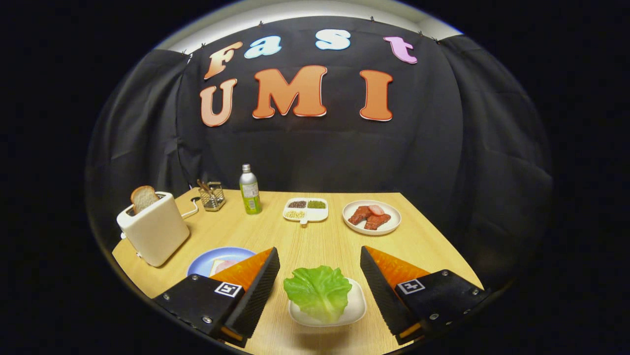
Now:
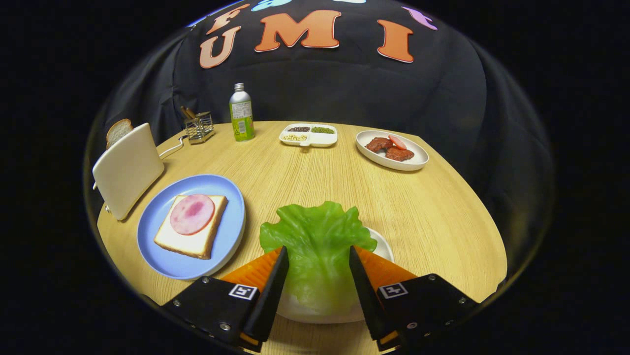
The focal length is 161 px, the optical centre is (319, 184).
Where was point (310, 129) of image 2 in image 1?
[306, 204]
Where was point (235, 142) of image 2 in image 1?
[246, 215]
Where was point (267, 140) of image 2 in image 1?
[273, 215]
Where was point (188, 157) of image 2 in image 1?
[208, 224]
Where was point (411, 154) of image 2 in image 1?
[388, 217]
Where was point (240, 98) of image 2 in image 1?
[249, 179]
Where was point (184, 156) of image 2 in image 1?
[203, 221]
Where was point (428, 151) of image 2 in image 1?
[403, 210]
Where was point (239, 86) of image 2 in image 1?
[246, 167]
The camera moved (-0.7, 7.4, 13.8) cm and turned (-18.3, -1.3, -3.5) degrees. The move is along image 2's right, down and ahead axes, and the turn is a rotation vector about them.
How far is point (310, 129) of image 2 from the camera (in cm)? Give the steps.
Match in image 1: (306, 204)
Lens distortion: too large to triangulate
Estimated depth ≈ 48.5 cm
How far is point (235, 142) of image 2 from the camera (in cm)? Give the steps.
Match in image 1: (246, 215)
Lens distortion: too large to triangulate
Estimated depth ≈ 42.4 cm
